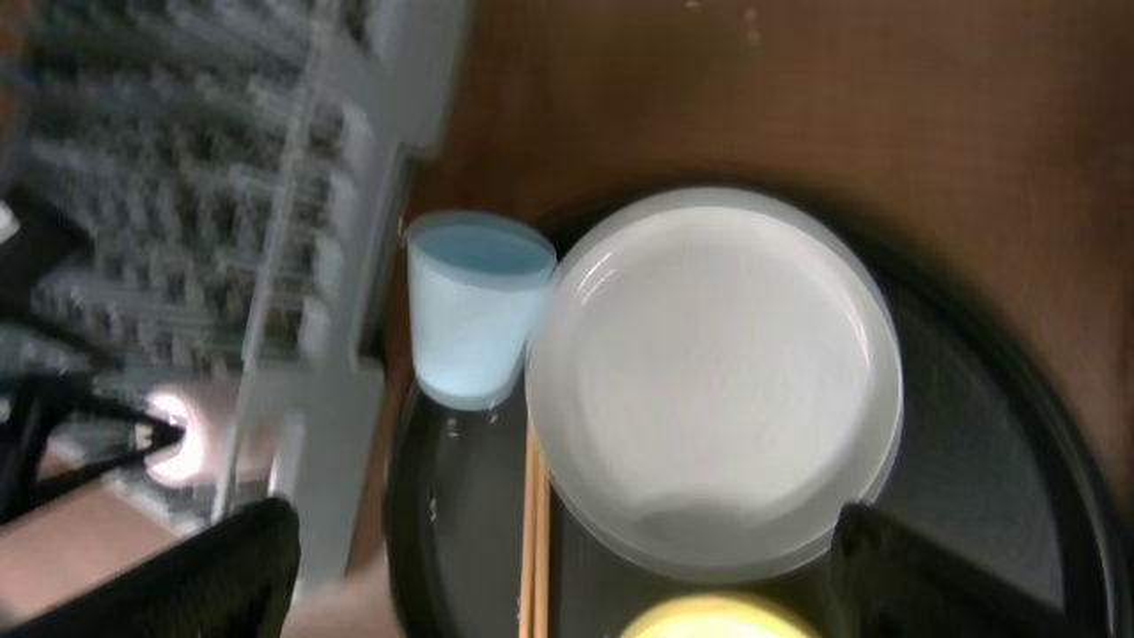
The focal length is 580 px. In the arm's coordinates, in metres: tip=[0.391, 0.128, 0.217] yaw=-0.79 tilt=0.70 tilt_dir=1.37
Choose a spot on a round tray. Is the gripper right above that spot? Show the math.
Round tray: pixel (994, 488)
Spot straight below the gripper: (747, 438)
Gap right in the image ≈ 0.102 m
Gap up in the image ≈ -0.018 m
Image right, in the arm's axes = (cos(yaw), sin(yaw)) = (cos(-0.79), sin(-0.79)) = (0.704, -0.710)
Image up, in the arm's axes = (-sin(yaw), cos(yaw)) = (0.710, 0.704)
Move = gap right × image right + gap up × image up = 0.102 × (0.704, -0.710) + (-0.018) × (0.710, 0.704) = (0.059, -0.085) m
Target = tip + move = (0.391, 0.128) + (0.059, -0.085) = (0.450, 0.043) m
Distance to move = √(0.059² + (-0.085)²) = 0.103 m
Lined up (within 0.02 m)? 0.103 ≥ 0.02, so no
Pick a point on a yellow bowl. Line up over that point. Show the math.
Yellow bowl: pixel (711, 614)
Spot straight below the gripper: (747, 438)
Gap right in the image ≈ -0.014 m
Gap up in the image ≈ -0.077 m
Image right, in the arm's axes = (cos(yaw), sin(yaw)) = (cos(-0.79), sin(-0.79)) = (0.704, -0.710)
Image up, in the arm's axes = (-sin(yaw), cos(yaw)) = (0.710, 0.704)
Move = gap right × image right + gap up × image up = -0.014 × (0.704, -0.710) + (-0.077) × (0.710, 0.704) = (-0.065, -0.044) m
Target = tip + move = (0.391, 0.128) + (-0.065, -0.044) = (0.326, 0.084) m
Distance to move = √((-0.065)² + (-0.044)²) = 0.078 m
Lined up before the move (within 0.02 m)? 0.078 ≥ 0.02, so no
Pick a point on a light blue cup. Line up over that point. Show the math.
Light blue cup: pixel (482, 259)
Spot straight below the gripper: (747, 438)
Gap right in the image ≈ -0.116 m
Gap up in the image ≈ 0.090 m
Image right, in the arm's axes = (cos(yaw), sin(yaw)) = (cos(-0.79), sin(-0.79)) = (0.704, -0.710)
Image up, in the arm's axes = (-sin(yaw), cos(yaw)) = (0.710, 0.704)
Move = gap right × image right + gap up × image up = -0.116 × (0.704, -0.710) + 0.090 × (0.710, 0.704) = (-0.018, 0.146) m
Target = tip + move = (0.391, 0.128) + (-0.018, 0.146) = (0.373, 0.274) m
Distance to move = √((-0.018)² + 0.146²) = 0.147 m
Lined up before the move (within 0.02 m)? 0.147 ≥ 0.02, so no
